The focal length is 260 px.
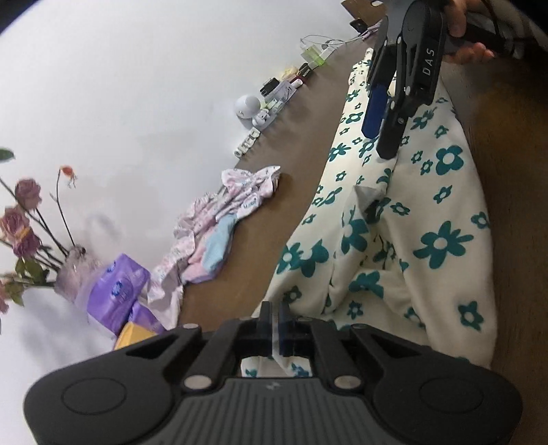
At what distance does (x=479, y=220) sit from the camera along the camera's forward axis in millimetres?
103

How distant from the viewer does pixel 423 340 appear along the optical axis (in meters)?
0.103

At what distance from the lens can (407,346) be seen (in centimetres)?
7.2

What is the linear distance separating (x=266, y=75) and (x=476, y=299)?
104.0 cm

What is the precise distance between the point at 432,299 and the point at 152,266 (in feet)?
2.125

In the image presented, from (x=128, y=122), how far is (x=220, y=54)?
0.448m

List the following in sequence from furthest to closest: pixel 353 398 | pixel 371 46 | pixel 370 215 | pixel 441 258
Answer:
pixel 371 46
pixel 370 215
pixel 441 258
pixel 353 398

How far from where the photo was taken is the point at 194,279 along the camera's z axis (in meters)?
0.405

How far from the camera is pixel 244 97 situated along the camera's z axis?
70.8 cm

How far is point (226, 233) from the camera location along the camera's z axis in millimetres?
383

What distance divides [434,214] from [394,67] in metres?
0.161

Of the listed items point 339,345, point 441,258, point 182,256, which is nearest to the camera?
point 339,345

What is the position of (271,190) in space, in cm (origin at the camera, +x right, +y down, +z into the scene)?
(-0.4, -8.1, 35.8)

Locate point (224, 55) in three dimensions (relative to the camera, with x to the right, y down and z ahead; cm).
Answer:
(-18.2, -71.7, 74.0)

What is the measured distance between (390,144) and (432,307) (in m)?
0.148

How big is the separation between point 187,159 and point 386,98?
0.607m

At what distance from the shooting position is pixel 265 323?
0.117 metres

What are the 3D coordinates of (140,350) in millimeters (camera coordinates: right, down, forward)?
(-45, 35, 73)

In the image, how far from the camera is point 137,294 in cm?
39.1

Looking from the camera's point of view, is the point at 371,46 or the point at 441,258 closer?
the point at 441,258

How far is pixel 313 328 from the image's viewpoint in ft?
0.325

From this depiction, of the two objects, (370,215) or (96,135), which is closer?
(370,215)

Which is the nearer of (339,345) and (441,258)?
(339,345)
